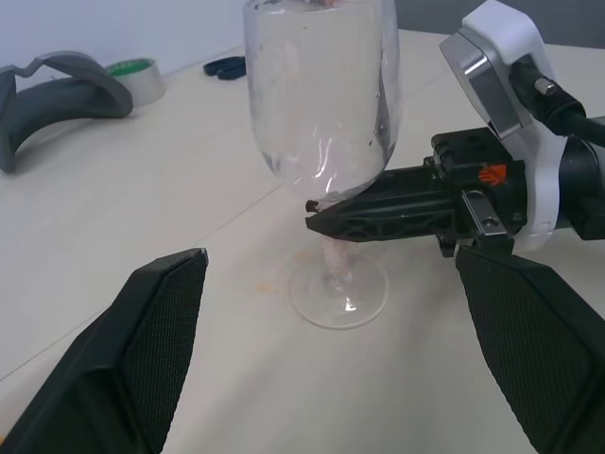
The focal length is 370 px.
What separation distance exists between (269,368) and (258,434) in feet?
0.119

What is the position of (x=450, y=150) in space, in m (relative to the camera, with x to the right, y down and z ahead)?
(0.068, -0.037, 0.173)

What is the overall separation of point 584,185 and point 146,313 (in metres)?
0.179

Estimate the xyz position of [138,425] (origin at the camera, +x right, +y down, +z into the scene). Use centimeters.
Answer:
(-2.8, 3.3, 6.3)

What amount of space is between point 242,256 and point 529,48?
0.719ft

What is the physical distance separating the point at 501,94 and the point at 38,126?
542 millimetres

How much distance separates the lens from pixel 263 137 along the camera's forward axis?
154 mm

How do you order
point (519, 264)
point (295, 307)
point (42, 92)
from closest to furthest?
point (519, 264)
point (295, 307)
point (42, 92)

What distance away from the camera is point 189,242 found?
12.06 inches

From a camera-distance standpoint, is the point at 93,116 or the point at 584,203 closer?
the point at 584,203

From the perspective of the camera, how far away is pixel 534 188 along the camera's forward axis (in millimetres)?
156

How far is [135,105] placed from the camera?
547 mm

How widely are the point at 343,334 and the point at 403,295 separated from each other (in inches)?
1.88

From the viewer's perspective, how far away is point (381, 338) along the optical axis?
22.2cm

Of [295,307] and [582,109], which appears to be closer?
[582,109]

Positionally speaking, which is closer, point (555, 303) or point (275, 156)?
point (555, 303)

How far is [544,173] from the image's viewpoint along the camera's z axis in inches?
6.03

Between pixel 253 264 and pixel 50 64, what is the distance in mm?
378

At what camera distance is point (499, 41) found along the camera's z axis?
0.126m

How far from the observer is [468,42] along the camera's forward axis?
0.137 meters

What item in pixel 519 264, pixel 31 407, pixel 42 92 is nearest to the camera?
pixel 31 407

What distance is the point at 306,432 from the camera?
0.186 metres

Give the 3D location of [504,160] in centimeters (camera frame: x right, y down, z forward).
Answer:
(8.7, -3.0, 16.0)
